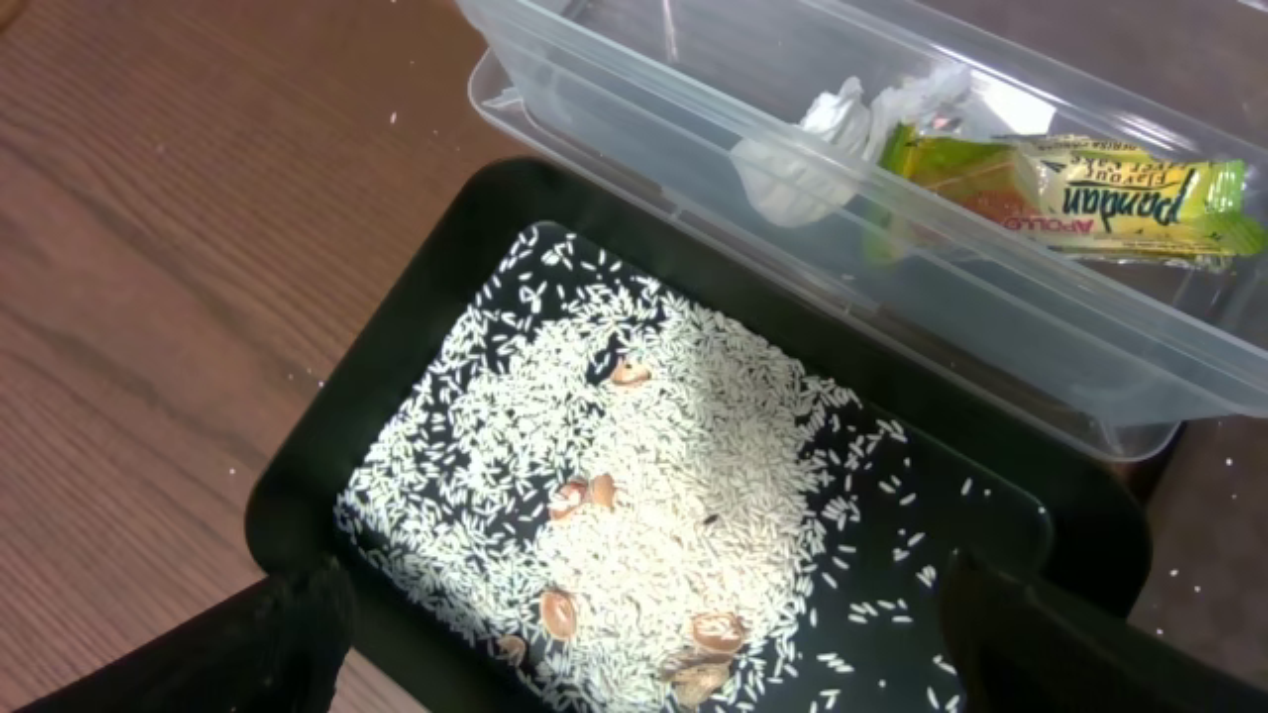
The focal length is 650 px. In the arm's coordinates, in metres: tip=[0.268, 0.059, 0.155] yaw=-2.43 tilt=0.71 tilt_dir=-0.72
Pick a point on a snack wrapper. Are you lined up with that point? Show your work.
Snack wrapper: pixel (1070, 195)
Where the gripper would land, going straight down: (682, 546)
Offset right in the image ≈ 0.152 m
Offset up in the image ≈ 0.134 m
Image right, in the arm's axes = (cos(yaw), sin(yaw)) = (cos(-2.43), sin(-2.43)) = (-0.757, -0.653)
Image up, in the arm's axes = (-sin(yaw), cos(yaw)) = (0.653, -0.757)
Move = offset right · image right + offset up · image up = 0.152 · (-0.757, -0.653) + 0.134 · (0.653, -0.757) = (-0.028, -0.201) m
New position = tip + move = (0.268, 0.059) + (-0.028, -0.201) = (0.240, -0.142) m
Distance to move = √((-0.028)² + (-0.201)²) = 0.203 m
Lined up (within 0.02 m)? 0.203 ≥ 0.02, so no
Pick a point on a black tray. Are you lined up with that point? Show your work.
Black tray: pixel (317, 454)
Where the gripper would land, going straight down: (682, 546)
Offset right in the image ≈ -0.144 m
Offset up in the image ≈ 0.033 m
Image right, in the arm's axes = (cos(yaw), sin(yaw)) = (cos(-2.43), sin(-2.43)) = (-0.757, -0.653)
Image up, in the arm's axes = (-sin(yaw), cos(yaw)) = (0.653, -0.757)
Move = offset right · image right + offset up · image up = -0.144 · (-0.757, -0.653) + 0.033 · (0.653, -0.757) = (0.131, 0.069) m
New position = tip + move = (0.268, 0.059) + (0.131, 0.069) = (0.399, 0.128) m
Distance to move = √(0.131² + 0.069²) = 0.148 m
Lined up (within 0.02 m)? 0.148 ≥ 0.02, so no
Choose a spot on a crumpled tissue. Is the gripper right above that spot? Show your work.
Crumpled tissue: pixel (825, 149)
Where the gripper would land, going straight down: (682, 546)
Offset right in the image ≈ 0.043 m
Offset up in the image ≈ 0.108 m
Image right, in the arm's axes = (cos(yaw), sin(yaw)) = (cos(-2.43), sin(-2.43)) = (-0.757, -0.653)
Image up, in the arm's axes = (-sin(yaw), cos(yaw)) = (0.653, -0.757)
Move = offset right · image right + offset up · image up = 0.043 · (-0.757, -0.653) + 0.108 · (0.653, -0.757) = (0.038, -0.110) m
New position = tip + move = (0.268, 0.059) + (0.038, -0.110) = (0.306, -0.051) m
Distance to move = √(0.038² + (-0.110)²) = 0.116 m
Lined up (within 0.02 m)? 0.116 ≥ 0.02, so no
